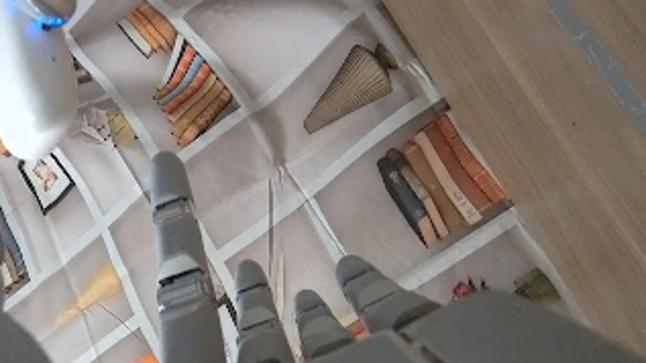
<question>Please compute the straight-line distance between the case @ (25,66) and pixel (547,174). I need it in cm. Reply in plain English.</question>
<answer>I'd say 49.0 cm.</answer>
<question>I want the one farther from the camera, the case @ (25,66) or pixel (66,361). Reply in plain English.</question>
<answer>The more distant is pixel (66,361).</answer>
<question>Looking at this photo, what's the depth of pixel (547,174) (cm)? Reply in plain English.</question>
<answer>Estimated at 52.3 cm.</answer>
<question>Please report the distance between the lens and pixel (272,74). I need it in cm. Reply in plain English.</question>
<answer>The depth is 70.4 cm.</answer>
